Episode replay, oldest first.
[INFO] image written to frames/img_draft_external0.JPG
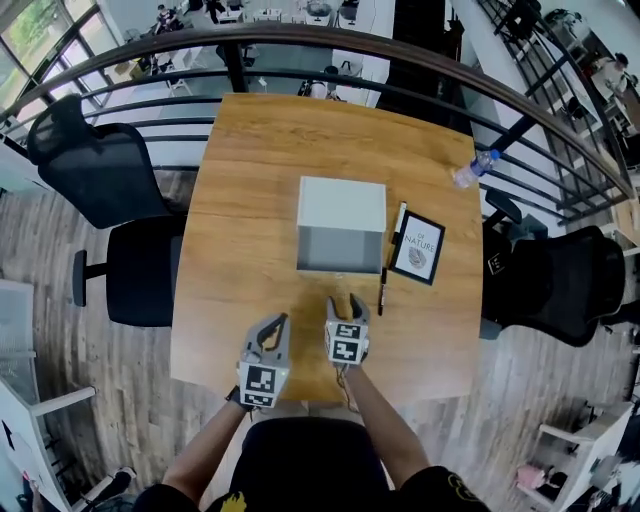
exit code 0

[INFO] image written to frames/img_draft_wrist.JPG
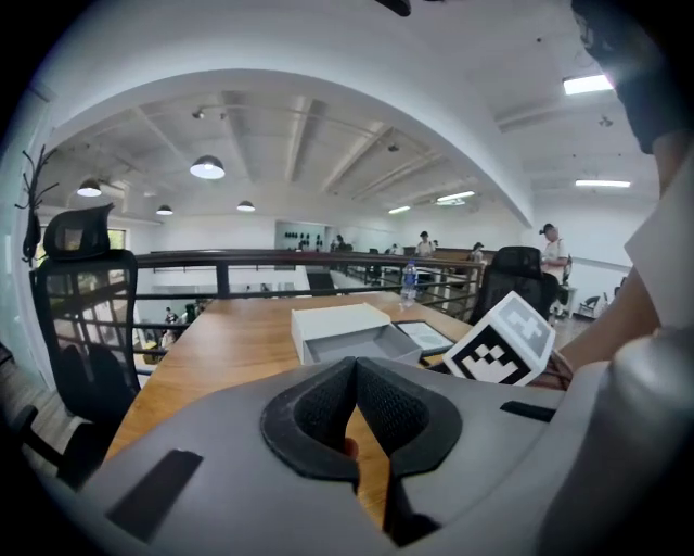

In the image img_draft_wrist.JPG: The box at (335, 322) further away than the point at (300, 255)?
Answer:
No.
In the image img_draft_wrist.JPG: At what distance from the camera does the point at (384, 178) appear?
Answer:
4.64 meters.
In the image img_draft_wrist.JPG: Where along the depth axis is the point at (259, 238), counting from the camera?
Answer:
5.58 meters.
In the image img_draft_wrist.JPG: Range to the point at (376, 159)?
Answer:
3.82 meters.
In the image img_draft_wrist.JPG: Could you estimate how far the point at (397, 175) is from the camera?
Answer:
4.31 meters.
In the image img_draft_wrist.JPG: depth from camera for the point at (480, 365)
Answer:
0.11 meters.
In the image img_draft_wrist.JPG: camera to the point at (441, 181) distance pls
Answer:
4.29 meters.
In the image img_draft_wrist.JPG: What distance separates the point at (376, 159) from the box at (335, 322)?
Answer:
4.79 meters.
